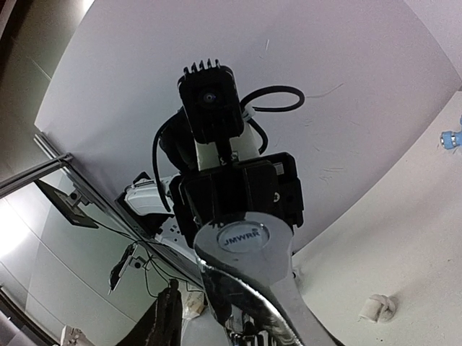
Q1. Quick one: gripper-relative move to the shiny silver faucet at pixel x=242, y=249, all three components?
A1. right by 0.2 centimetres; up by 3.9 centimetres; back by 1.1 centimetres

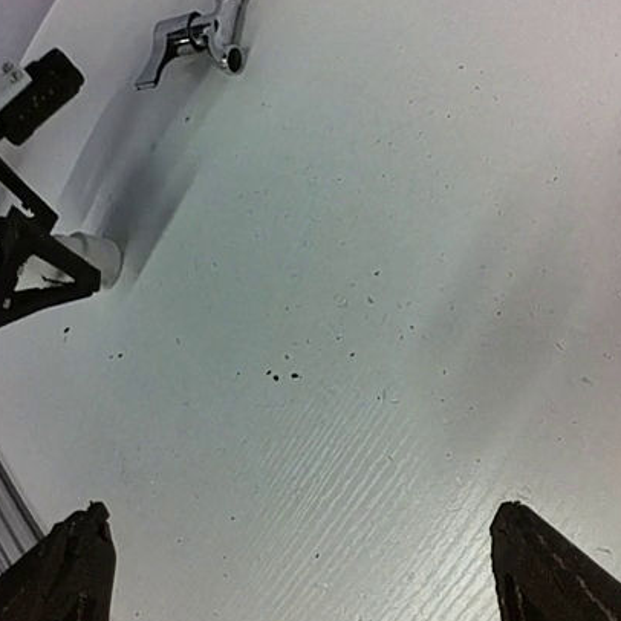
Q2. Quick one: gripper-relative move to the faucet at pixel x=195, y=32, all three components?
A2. left by 7.1 centimetres; up by 9.0 centimetres; forward by 30.2 centimetres

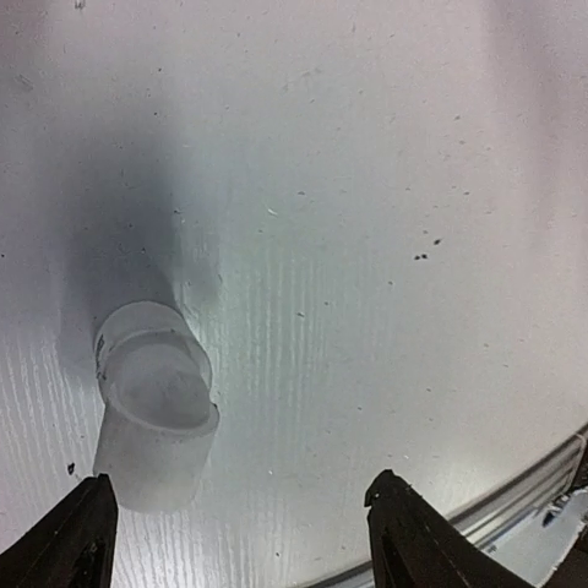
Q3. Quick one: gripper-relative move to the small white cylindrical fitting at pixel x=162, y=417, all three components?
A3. left by 2.3 centimetres; up by 1.0 centimetres; forward by 1.9 centimetres

